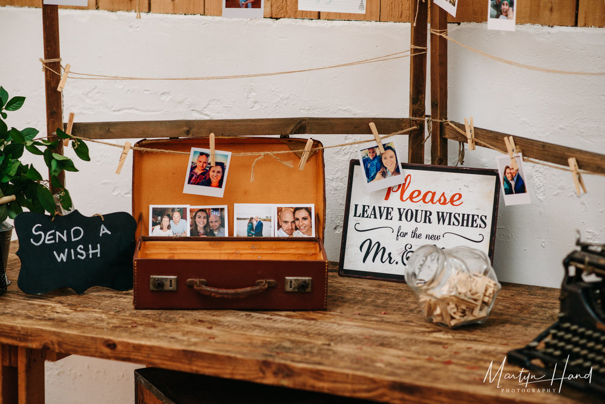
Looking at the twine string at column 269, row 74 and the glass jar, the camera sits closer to the glass jar.
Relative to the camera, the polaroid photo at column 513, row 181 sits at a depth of 1.72 meters.
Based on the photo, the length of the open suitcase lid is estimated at 0.44 meters.
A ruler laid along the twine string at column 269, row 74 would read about 0.96 meters.
